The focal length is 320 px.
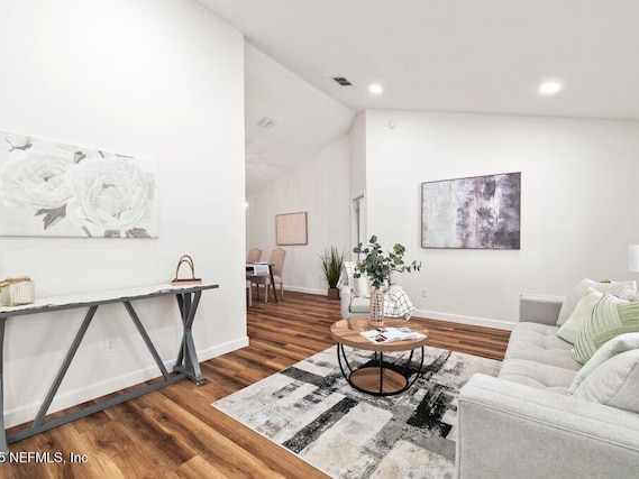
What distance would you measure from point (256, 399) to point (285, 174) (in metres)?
5.43

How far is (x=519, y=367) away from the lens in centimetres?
178

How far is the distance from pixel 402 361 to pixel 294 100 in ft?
12.5

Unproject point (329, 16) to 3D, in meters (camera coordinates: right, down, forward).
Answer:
(0.09, -1.94, 2.77)

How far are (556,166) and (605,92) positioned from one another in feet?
3.03

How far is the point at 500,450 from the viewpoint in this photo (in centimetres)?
101

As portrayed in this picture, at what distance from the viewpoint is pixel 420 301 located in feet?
14.7

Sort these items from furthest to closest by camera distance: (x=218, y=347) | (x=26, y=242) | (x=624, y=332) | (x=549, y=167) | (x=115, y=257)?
(x=549, y=167) → (x=218, y=347) → (x=115, y=257) → (x=26, y=242) → (x=624, y=332)

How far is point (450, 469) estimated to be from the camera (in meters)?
1.55

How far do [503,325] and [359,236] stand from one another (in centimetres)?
262

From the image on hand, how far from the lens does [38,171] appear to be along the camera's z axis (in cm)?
207

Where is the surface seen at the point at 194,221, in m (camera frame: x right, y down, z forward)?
(-1.15, -0.17, 2.97)

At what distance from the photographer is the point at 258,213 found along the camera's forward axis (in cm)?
768

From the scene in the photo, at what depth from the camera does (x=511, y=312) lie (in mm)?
3912

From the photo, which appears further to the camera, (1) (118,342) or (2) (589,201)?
(2) (589,201)

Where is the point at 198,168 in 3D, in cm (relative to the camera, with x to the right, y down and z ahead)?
(-113, -66, 299)

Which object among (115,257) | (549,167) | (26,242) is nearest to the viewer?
(26,242)

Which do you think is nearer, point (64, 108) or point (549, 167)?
point (64, 108)

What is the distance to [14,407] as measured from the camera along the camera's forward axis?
199 centimetres

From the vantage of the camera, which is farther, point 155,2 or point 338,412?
point 155,2

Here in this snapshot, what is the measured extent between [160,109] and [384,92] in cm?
261

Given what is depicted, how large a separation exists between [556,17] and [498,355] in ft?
9.11

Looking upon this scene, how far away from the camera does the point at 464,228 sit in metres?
4.12
